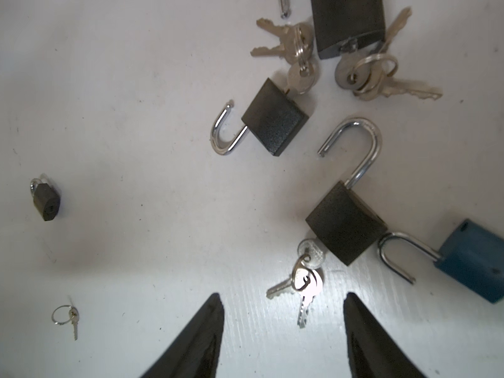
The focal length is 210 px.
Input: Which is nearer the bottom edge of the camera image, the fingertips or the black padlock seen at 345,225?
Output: The fingertips
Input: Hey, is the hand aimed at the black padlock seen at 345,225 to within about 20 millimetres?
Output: No
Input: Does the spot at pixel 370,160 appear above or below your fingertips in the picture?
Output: Above
